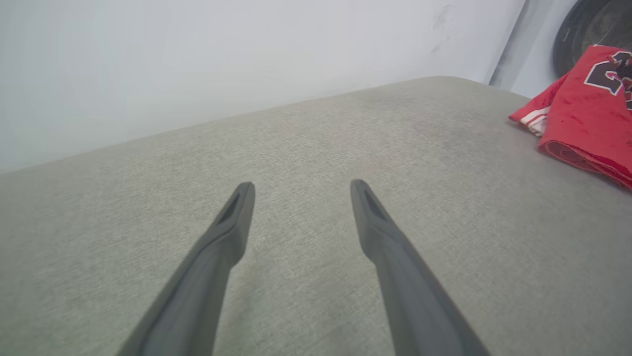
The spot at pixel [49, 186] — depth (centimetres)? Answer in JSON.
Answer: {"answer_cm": 23.0}
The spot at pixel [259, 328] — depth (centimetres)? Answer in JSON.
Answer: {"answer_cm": 13.6}
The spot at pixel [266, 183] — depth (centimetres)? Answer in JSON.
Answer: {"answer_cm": 23.2}
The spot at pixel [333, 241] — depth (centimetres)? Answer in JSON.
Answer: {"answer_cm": 18.3}
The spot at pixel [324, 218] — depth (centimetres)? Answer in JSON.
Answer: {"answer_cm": 19.9}
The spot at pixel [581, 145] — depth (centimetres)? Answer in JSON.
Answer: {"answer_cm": 26.7}
